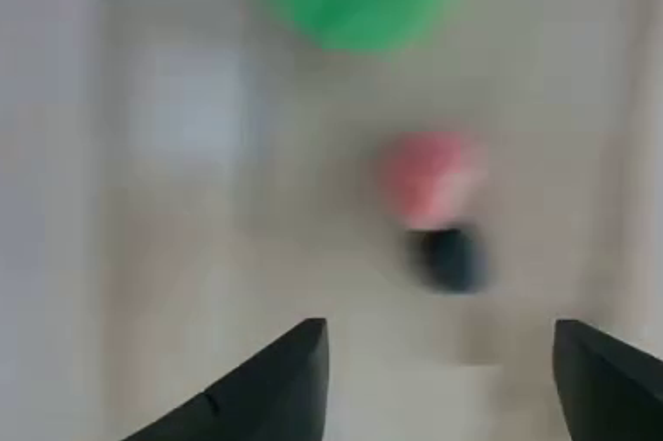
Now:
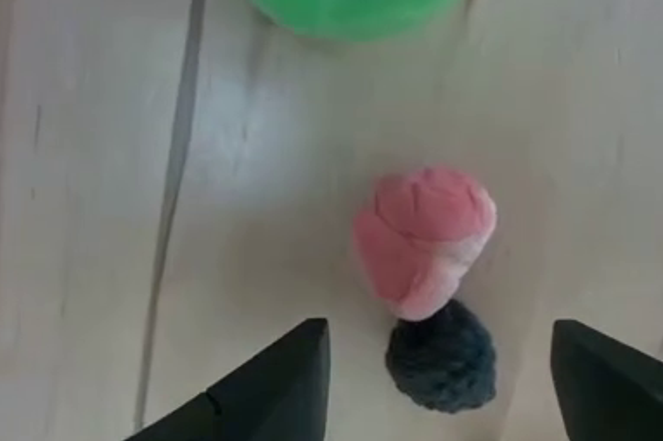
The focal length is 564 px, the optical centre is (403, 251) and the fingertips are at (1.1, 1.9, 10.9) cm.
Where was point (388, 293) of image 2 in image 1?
[410, 211]
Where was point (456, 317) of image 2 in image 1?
[453, 228]
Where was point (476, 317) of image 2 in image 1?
[470, 225]
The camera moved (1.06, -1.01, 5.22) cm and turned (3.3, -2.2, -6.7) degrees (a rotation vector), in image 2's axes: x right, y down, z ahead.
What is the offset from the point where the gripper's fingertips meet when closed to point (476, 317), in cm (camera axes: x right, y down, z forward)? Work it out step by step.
In image 1: (470, 225)
Lens distortion: small
Without the rotation = (470, 225) rotated by (-3.3, 2.2, 6.7) degrees = (493, 267)
Parallax in y = 267 - 317 = -50 px
Pixels from centre = 267 - 251 = 16 px
Depth = (focal length * move down - pixels from centre * move ahead) / parallax = (564 * (-1.01) - 16 * 5.22) / (-50) = (-569.64 - 83.52) / (-50) = -653.16 / (-50) = 13.1 cm
Right of the camera = (x - centre x) * depth / focal length = (476 - 403) * 13.1 / 564 = 1.7 cm
Down from the camera = (y - centre y) * depth / focal length = (317 - 251) * 13.1 / 564 = 1.5 cm
Offset = (right, down, depth) - fingertips = (1.7, 1.5, 13.1) - (1.1, 1.9, 10.9) = (0.6, -0.4, 2.2) cm
If I closed now, would that point be between the fingertips? no
